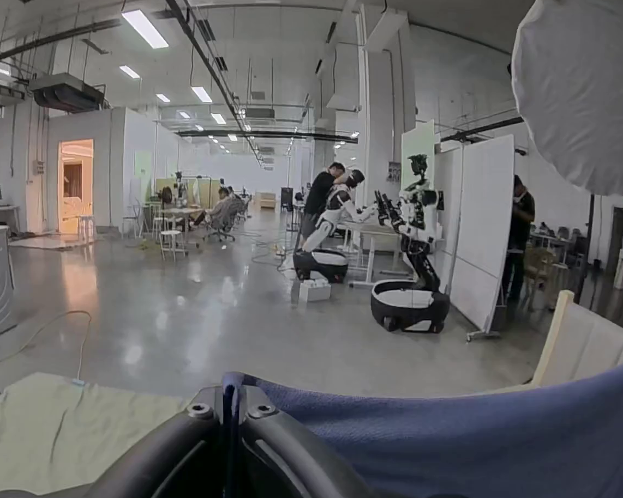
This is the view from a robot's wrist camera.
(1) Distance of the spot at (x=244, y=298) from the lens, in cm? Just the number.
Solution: 320.3
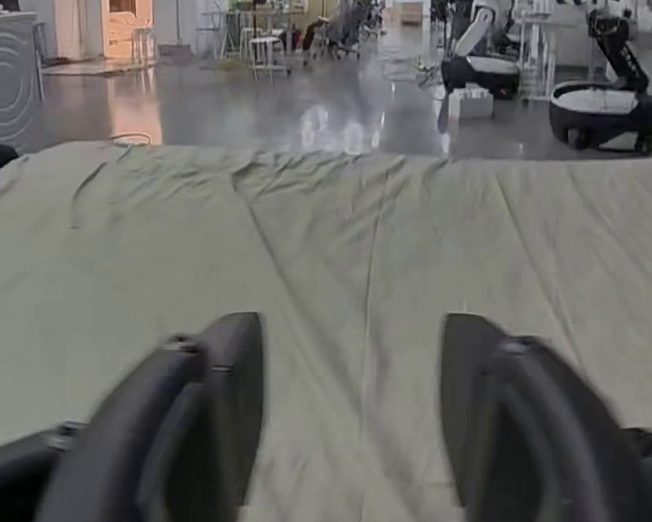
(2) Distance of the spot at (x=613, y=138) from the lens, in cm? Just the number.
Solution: 228.9
